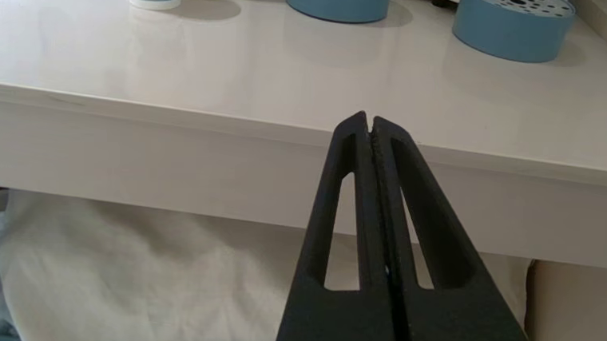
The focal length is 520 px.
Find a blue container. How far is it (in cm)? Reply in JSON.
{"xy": [513, 19], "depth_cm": 52.1}
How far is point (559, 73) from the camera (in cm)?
52.5
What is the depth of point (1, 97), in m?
0.382
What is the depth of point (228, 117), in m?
0.379
